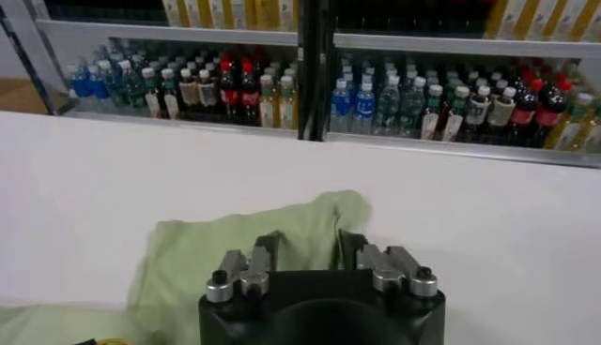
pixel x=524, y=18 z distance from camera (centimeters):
83.8
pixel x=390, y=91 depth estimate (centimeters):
99.8
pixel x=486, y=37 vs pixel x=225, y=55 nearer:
pixel x=486, y=37
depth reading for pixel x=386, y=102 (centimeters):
102.2
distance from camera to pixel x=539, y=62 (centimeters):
104.1
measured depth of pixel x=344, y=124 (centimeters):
103.4
